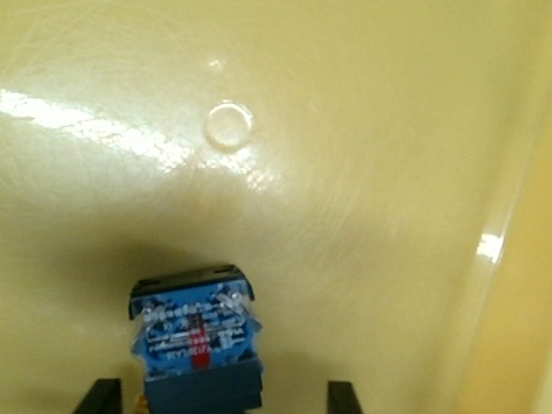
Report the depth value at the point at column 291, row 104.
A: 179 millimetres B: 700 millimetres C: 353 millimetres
A: 179 millimetres
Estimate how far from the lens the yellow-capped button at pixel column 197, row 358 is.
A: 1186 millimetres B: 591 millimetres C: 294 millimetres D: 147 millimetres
D: 147 millimetres
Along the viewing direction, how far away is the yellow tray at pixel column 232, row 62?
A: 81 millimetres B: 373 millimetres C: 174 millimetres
C: 174 millimetres
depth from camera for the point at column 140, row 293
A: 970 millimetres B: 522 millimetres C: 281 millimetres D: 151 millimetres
D: 151 millimetres
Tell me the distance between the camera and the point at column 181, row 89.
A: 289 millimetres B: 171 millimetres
B: 171 millimetres
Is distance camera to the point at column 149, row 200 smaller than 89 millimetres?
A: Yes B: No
B: No
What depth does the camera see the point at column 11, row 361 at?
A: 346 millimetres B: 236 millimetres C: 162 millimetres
C: 162 millimetres
